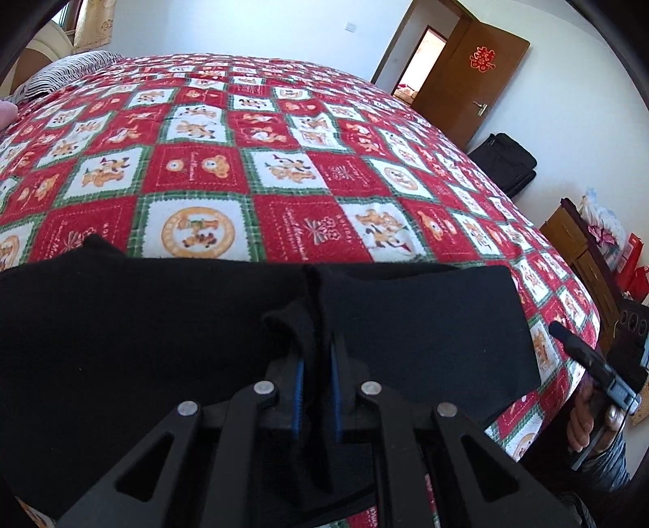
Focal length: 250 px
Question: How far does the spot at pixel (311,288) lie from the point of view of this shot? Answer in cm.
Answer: approx. 13.9 cm

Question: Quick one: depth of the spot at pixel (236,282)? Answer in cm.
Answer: approx. 11.9 cm

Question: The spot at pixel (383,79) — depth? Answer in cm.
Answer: approx. 307.3 cm

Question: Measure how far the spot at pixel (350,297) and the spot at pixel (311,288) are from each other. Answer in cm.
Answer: approx. 2.6 cm

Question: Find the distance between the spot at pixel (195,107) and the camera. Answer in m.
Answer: approx. 0.282 m

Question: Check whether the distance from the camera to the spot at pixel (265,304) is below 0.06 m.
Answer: no

